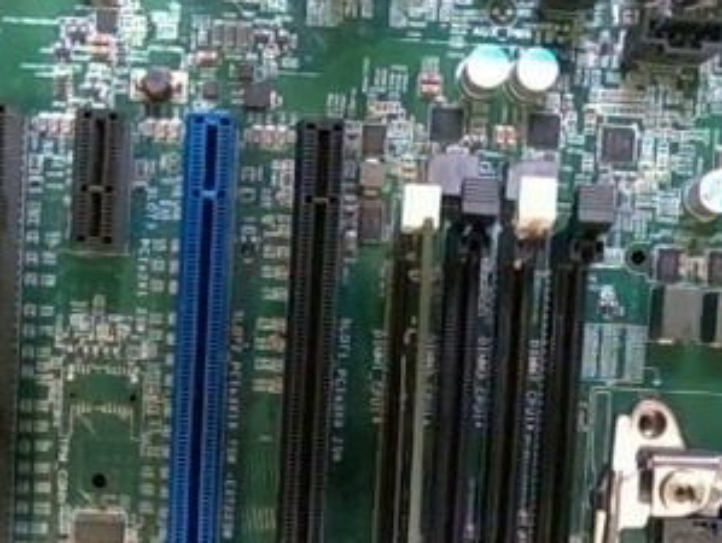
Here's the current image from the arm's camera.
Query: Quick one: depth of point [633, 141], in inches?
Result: Roughly 7.5in.
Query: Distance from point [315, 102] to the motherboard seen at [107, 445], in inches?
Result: Roughly 3.0in.
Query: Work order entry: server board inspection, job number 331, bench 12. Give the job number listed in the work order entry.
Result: Job number 331
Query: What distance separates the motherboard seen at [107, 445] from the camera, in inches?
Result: Roughly 7.0in.
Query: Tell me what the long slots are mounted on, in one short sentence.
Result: They are mounted on a green circuit board crowded with small electronic components.
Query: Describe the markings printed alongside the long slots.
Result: Small white lettering runs lengthwise beside the slots.
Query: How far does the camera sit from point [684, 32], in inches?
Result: Roughly 7.2in.
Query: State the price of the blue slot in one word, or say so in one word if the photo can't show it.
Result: Unknown
